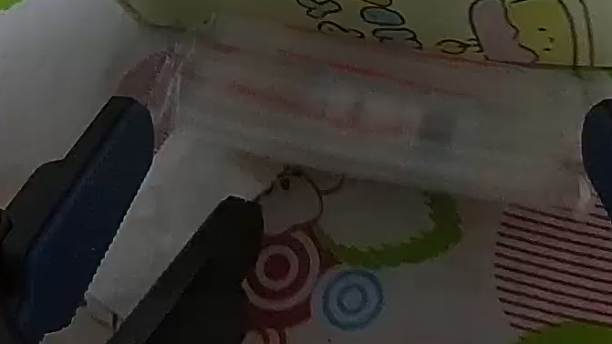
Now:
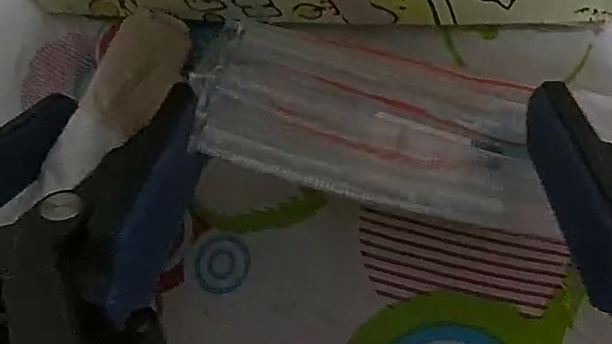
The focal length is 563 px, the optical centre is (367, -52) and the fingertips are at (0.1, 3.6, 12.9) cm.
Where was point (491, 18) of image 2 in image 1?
out of view
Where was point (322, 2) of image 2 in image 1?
[469, 39]
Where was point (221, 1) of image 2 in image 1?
[360, 31]
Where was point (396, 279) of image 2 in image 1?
[529, 312]
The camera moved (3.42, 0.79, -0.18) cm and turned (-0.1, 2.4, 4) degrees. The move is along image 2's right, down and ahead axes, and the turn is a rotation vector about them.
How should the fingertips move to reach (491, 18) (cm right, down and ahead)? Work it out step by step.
Match in image 1: out of view, so can't triangulate
Depth ~ 14.7 cm
Right of the camera = (x - centre x) * depth / focal length = (491 - 367) * 14.7 / 563 = 3.2 cm
Down from the camera = (y - centre y) * depth / focal length = (18 - (-52)) * 14.7 / 563 = 1.8 cm
Offset = (right, down, depth) - fingertips = (3.2, 1.8, 14.7) - (0.1, 3.6, 12.9) = (3.1, -1.8, 1.8) cm
Would the fingertips close on that exact spot? no
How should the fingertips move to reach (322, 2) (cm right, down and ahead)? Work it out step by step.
Match in image 1: (469, 39)
Lens distortion: small
With the camera's turn undone = (469, 39) rotated by (0.1, -2.4, -4) degrees = (451, 31)
Shift in x = 451 - 322 = 129 px
Pixels from centre = 451 - 367 = 84 px
Depth = (focal length * move right - pixels from centre * move ahead) / shift = (563 * 3.42 - 84 * (-0.18)) / 129 = (1925.46 - (-15.12)) / 129 = 1940.58 / 129 = 15.0 cm
Right of the camera = (x - centre x) * depth / focal length = (322 - 367) * 15.0 / 563 = -1.2 cm
Down from the camera = (y - centre y) * depth / focal length = (2 - (-52)) * 15.0 / 563 = 1.4 cm
Offset = (right, down, depth) - fingertips = (-1.2, 1.4, 15.0) - (0.1, 3.6, 12.9) = (-1.3, -2.2, 2.1) cm
Would the fingertips close on that exact spot? no
